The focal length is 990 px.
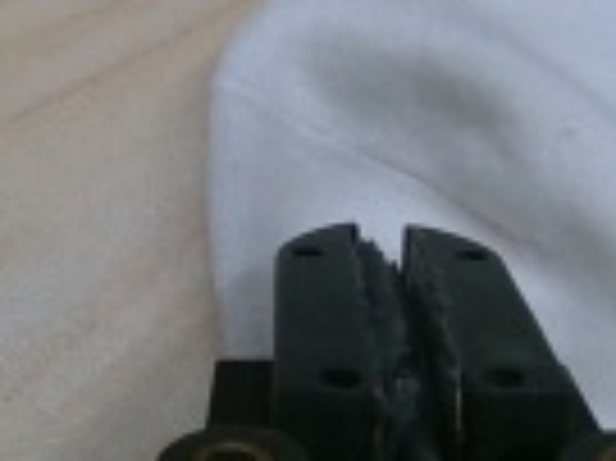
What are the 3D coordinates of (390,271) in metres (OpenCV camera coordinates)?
(0.008, 0.004, 0.100)

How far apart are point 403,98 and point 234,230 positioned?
0.081 feet

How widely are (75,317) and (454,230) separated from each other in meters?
0.045

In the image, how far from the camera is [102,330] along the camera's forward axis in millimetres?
115

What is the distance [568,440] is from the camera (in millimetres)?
74

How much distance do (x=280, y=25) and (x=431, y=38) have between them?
1.8 cm

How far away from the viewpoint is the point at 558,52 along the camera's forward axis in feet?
0.399

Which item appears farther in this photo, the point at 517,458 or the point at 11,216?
the point at 11,216

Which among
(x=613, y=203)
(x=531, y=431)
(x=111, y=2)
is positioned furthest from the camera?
(x=111, y=2)

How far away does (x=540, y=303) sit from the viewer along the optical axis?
4.08 inches

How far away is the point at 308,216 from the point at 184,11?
45 mm

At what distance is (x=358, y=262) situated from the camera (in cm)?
9.5

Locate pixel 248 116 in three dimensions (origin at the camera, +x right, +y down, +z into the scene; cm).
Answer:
(-0.7, -1.3, 11.4)

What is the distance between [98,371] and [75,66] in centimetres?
4.3

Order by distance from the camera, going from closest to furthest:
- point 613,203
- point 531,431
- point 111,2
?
point 531,431
point 613,203
point 111,2

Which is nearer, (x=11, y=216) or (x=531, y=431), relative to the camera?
(x=531, y=431)

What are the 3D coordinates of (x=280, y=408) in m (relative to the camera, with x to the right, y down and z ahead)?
(-0.002, 0.013, 0.074)

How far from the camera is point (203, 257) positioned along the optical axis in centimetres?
11.9

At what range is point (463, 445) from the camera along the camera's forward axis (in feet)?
0.244

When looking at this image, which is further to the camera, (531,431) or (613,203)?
(613,203)

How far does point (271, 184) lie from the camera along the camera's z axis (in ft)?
0.358

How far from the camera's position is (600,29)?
0.138 metres
